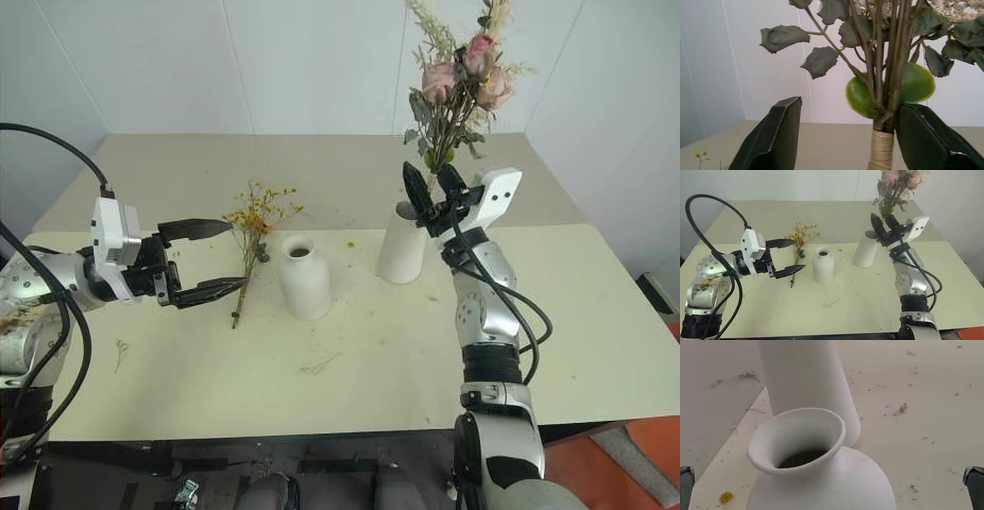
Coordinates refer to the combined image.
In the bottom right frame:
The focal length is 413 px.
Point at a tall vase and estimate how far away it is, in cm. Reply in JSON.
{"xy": [803, 356], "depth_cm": 32.9}
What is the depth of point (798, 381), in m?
0.339
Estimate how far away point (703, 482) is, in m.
0.409
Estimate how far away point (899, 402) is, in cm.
42.8
